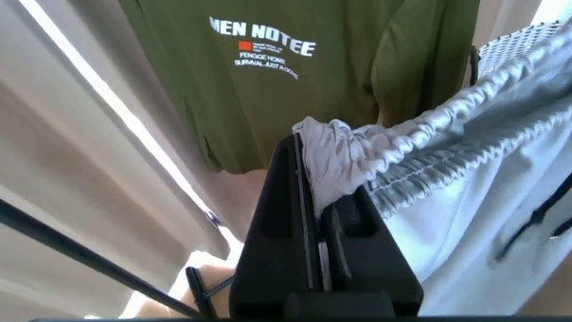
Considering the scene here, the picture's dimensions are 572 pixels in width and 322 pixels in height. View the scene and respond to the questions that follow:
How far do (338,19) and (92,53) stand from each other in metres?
0.350

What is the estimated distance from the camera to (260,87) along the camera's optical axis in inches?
17.84

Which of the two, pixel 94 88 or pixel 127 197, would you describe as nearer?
pixel 94 88

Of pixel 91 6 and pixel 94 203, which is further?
pixel 94 203

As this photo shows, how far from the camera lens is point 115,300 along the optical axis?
92.9 centimetres

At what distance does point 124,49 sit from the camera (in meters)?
0.468

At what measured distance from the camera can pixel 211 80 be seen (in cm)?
48.1

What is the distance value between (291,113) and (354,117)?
9.6cm

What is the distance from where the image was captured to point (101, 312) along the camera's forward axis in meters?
0.906

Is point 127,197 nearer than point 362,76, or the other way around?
point 362,76

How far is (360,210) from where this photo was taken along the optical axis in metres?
0.089

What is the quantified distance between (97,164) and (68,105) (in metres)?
0.165

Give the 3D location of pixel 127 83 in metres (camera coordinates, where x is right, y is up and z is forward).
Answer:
(-0.253, 0.123, 0.490)

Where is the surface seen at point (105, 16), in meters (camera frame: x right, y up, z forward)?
(-0.254, 0.203, 0.430)

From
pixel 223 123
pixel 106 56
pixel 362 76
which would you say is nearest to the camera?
pixel 362 76

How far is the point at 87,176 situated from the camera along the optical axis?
62.3 cm

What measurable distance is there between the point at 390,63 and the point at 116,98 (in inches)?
16.79

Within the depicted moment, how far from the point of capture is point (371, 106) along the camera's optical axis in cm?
40.1

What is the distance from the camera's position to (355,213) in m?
0.088

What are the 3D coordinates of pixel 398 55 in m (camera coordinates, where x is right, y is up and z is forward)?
(0.109, 0.103, 0.304)

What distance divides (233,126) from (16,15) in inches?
12.76

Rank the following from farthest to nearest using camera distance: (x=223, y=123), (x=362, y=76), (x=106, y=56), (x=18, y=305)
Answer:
(x=18, y=305) > (x=223, y=123) > (x=106, y=56) > (x=362, y=76)

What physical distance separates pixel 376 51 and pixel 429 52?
0.050 meters
